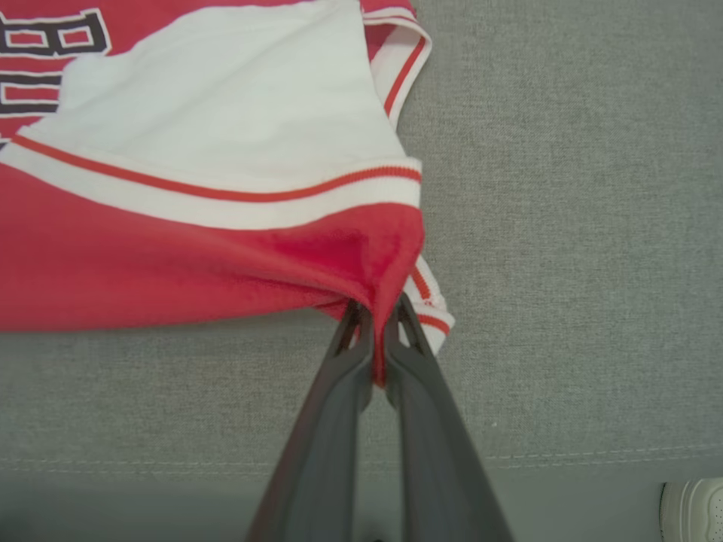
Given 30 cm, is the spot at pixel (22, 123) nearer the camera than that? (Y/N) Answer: Y.
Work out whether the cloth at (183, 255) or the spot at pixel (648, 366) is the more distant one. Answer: That would be the spot at pixel (648, 366).
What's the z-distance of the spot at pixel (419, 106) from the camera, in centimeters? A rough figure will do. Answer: About 17 cm from the camera.
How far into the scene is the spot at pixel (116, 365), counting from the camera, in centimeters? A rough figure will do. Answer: The spot at pixel (116, 365) sits about 16 cm away.
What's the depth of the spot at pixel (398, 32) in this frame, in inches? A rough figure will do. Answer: 7 in from the camera.
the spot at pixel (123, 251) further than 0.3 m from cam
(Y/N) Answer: N.
